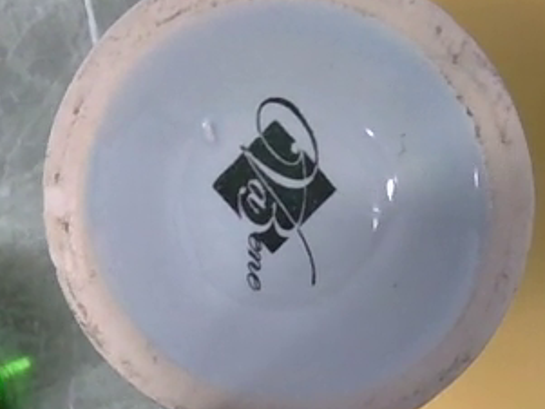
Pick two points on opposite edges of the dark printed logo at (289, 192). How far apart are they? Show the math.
Actual size ~ 1.3 cm
Opposite edges: (234, 211), (328, 179)
Size in pixels = sqrt((328 - 234)**2 + (211 - 179)**2) = 99 px
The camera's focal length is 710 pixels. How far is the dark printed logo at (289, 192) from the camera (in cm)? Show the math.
Distance from the camera = focal length * actual size / size in pixels = 710 * 1.3 / 99 = 9.3 cm
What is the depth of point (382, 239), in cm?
9.5
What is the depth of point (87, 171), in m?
0.10
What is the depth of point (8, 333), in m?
0.21
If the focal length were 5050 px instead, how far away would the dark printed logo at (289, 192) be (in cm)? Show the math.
Distance from the camera = focal length * actual size / size in pixels = 5050 * 1.3 / 99 = 66.3 cm
